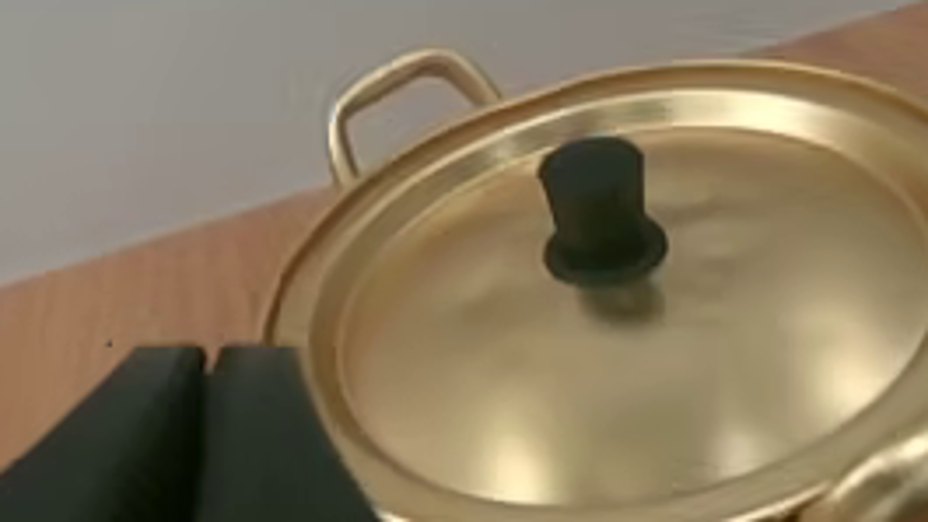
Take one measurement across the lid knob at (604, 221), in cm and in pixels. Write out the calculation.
Real size ≈ 3.2 cm
Edge pixels: (600, 137), (607, 284)
Size in pixels = √((607 − 600)² + (284 − 137)²) = 147 px
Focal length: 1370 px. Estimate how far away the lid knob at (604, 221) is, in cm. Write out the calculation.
Distance from the camera = focal length × real size ÷ size in pixels = 1370 × 3.2 ÷ 147 = 29.8 cm
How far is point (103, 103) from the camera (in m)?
0.501
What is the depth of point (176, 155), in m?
0.514
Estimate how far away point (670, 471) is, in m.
0.254
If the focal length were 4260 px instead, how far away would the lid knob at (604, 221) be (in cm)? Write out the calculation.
Distance from the camera = focal length × real size ÷ size in pixels = 4260 × 3.2 ÷ 147 = 92.7 cm
